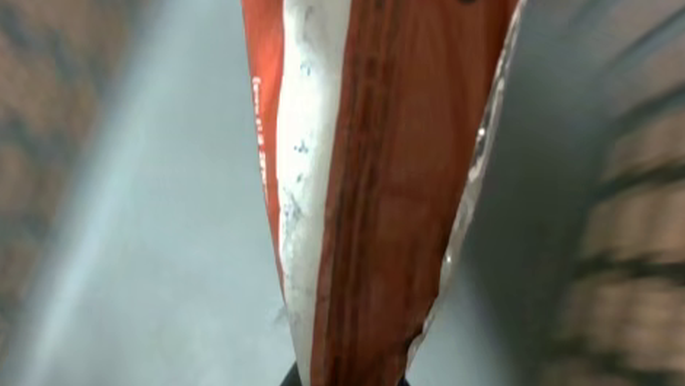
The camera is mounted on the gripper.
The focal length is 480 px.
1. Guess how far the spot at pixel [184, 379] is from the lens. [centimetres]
21.7
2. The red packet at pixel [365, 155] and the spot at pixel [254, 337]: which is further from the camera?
spot at pixel [254, 337]
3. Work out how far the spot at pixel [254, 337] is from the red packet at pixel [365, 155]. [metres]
0.180
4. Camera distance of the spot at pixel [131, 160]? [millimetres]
228
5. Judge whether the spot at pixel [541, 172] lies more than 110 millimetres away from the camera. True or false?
True
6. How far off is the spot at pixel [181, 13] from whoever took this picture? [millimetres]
231
